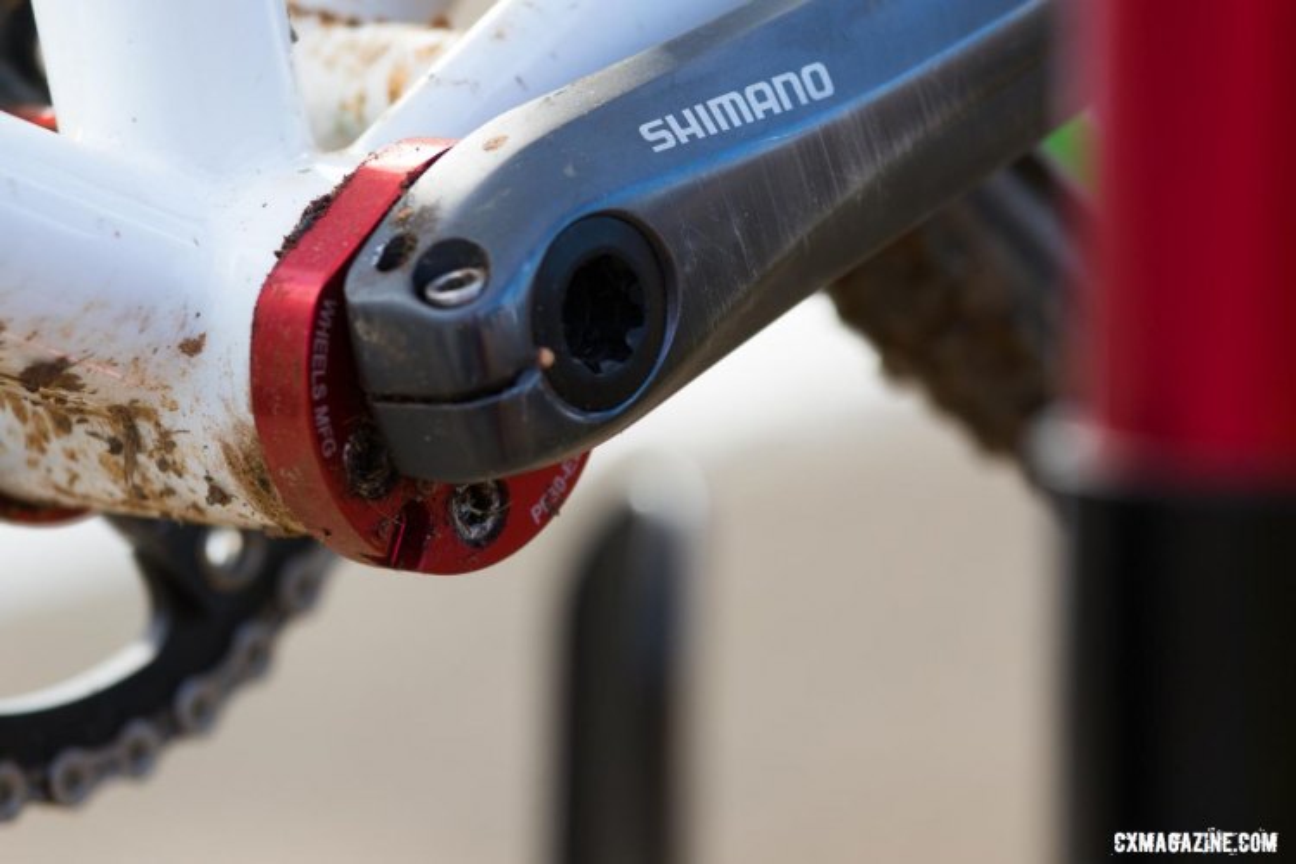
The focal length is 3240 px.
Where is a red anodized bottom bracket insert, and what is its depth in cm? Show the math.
Location: (339, 410)
Endpoints: (304, 220), (429, 572)
Size in pixels = sqrt((429 - 304)^2 + (572 - 220)^2) = 374 px
Real size: about 4.8 cm
Depth = focal length * real size / size in pixels = 3240 * 4.8 / 374 = 41.6 cm
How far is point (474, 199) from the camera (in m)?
0.414
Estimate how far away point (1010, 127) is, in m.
0.497
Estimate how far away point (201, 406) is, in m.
0.425
